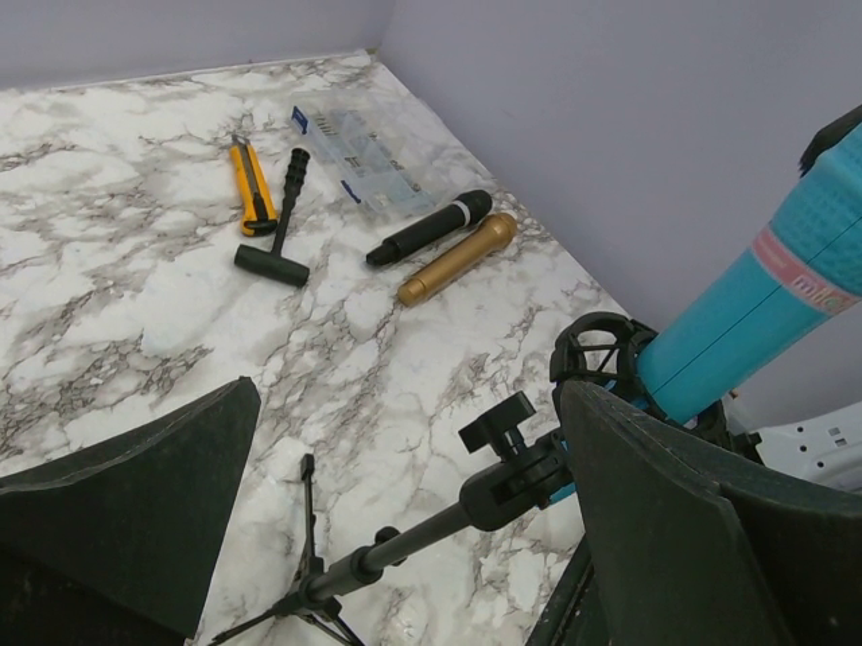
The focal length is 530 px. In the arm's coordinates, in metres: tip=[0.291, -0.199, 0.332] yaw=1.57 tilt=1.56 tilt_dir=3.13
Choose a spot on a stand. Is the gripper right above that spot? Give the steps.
Stand: pixel (528, 474)
Going straight down, the gripper lands at: (224, 608)
Gap right in the image: about 0.051 m
Gap up in the image: about -0.007 m, after correcting for the viewing angle (in raw pixels, the point is above the landing spot)
Image right, in the arm's axes = (cos(yaw), sin(yaw)) = (cos(1.57), sin(1.57)) = (0.001, 1.000)
Image up, in the arm's axes = (-sin(yaw), cos(yaw)) = (-1.000, 0.001)
Move = gap right * image right + gap up * image up = 0.051 * (0.001, 1.000) + (-0.007) * (-1.000, 0.001) = (0.007, 0.051) m
New position = tip + move = (0.291, -0.199) + (0.007, 0.051) = (0.298, -0.148) m
Distance to move = sqrt(0.007^2 + 0.051^2) = 0.051 m
Lined up (within 0.02 m)? 0.051 >= 0.02, so no
